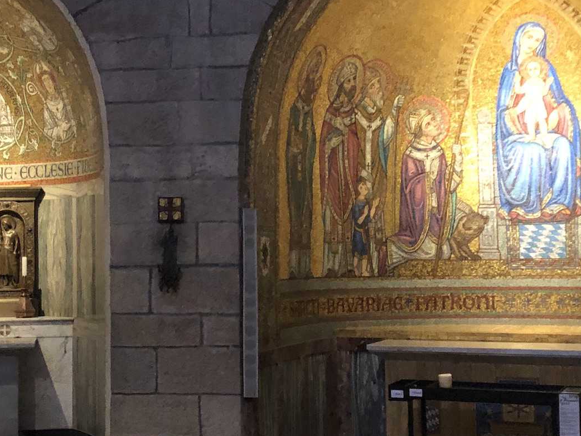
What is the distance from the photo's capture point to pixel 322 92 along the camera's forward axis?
9.59 m

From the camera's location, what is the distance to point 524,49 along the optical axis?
10128 mm

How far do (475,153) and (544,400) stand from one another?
117 inches

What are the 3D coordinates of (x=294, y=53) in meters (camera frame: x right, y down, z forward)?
(0.03, -1.41, 8.88)

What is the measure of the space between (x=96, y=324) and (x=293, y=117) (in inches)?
115

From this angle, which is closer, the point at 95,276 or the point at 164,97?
the point at 164,97

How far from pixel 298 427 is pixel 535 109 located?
12.4 feet

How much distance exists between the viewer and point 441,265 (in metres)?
10.4

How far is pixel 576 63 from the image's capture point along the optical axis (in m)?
9.97

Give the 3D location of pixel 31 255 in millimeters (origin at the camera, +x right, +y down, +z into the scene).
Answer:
(-2709, 394, 10648)

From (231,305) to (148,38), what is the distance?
7.44 feet

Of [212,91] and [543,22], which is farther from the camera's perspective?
[543,22]

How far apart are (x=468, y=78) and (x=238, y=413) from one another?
414 centimetres

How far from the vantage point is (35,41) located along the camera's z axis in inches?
390

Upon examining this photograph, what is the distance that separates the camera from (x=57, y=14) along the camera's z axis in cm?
875

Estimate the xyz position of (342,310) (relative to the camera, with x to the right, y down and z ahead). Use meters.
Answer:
(0.50, 0.91, 10.23)

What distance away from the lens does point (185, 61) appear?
329 inches

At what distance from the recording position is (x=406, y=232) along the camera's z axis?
34.1ft

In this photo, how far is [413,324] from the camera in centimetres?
1034

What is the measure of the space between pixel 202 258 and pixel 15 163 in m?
3.52

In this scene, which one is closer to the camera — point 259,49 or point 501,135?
point 259,49
